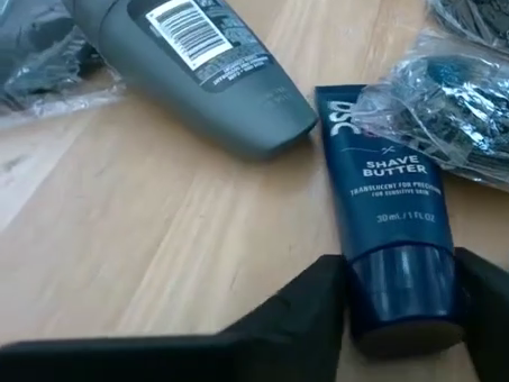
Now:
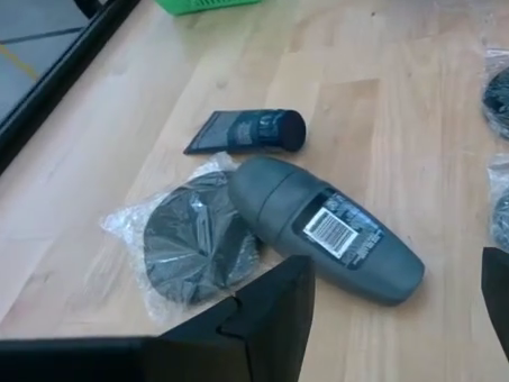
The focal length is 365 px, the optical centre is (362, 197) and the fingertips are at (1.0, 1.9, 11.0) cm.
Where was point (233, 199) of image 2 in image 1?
out of view
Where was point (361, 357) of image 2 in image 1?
[194, 224]
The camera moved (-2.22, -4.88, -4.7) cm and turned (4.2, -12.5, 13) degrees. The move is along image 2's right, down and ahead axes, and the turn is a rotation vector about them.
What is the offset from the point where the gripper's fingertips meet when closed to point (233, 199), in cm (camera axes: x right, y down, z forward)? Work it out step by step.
Same point in image 1: out of view, so can't triangulate
Estimated depth ≈ 19.9 cm
Right of the camera = (x − centre x) × depth / focal length = (233 − 362) × 19.9 / 365 = -7.0 cm
Down from the camera = (y − centre y) × depth / focal length = (199 − 197) × 19.9 / 365 = 0.1 cm
From the fingertips = (right, down, depth) − fingertips = (-7.0, 0.1, 19.9) − (1.0, 1.9, 11.0) = (-8.0, -1.8, 8.9) cm
If I closed now, would that point be between the fingertips? no
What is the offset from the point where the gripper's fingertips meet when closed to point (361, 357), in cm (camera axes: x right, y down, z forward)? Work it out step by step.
Same point in image 1: (194, 224)
Lens distortion: small
Without the rotation = (194, 224) rotated by (-4.2, 12.5, -13) degrees = (294, 275)
Shift in y = 275 − 357 = -82 px
Pixels from centre = 275 − 197 = 78 px
Depth = (focal length × move down − pixels from centre × move ahead) / shift = (365 × (-4.88) − 78 × (-4.7)) / (-82) = (-1781.2 − (-366.6)) / (-82) = -1414.6 / (-82) = 17.3 cm
Right of the camera = (x − centre x) × depth / focal length = (361 − 362) × 17.3 / 365 = 0.0 cm
Down from the camera = (y − centre y) × depth / focal length = (357 − 197) × 17.3 / 365 = 7.6 cm
From the fingertips = (right, down, depth) − fingertips = (0.0, 7.6, 17.3) − (1.0, 1.9, 11.0) = (-1.0, 5.7, 6.3) cm
If I closed now, would that point be between the fingertips? no
